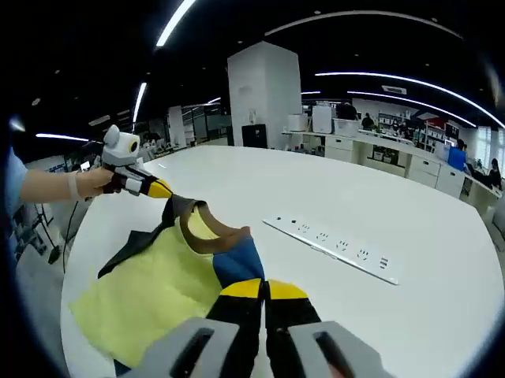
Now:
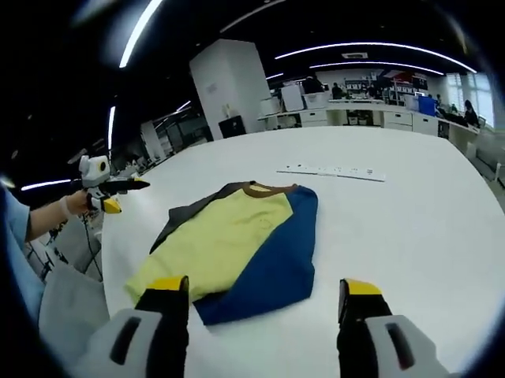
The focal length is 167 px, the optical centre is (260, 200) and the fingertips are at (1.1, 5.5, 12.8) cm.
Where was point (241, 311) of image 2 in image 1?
out of view
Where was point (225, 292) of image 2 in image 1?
[130, 369]
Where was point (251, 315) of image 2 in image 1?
out of view
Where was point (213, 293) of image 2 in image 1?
[122, 364]
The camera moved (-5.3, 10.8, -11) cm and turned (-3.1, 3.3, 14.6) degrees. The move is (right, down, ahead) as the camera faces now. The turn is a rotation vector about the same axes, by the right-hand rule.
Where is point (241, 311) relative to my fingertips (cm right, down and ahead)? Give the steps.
Same point in image 1: out of view, so can't triangulate
Depth ≈ 15.4 cm
Right of the camera ≈ -2.1 cm
Down from the camera ≈ 12.2 cm
From the fingertips = (right, down, depth) - fingertips = (-2.1, 12.2, 15.4) - (1.1, 5.5, 12.8) = (-3.2, 6.7, 2.6) cm
Between the fingers? no
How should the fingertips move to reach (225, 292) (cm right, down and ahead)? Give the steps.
Same point in image 1: (130, 369)
Lens distortion: too large to triangulate
Depth ≈ 18.4 cm
Right of the camera ≈ -4.4 cm
Down from the camera ≈ 11.5 cm
From the fingertips = (right, down, depth) - fingertips = (-4.4, 11.5, 18.4) - (1.1, 5.5, 12.8) = (-5.5, 6.0, 5.6) cm
Between the fingers? no
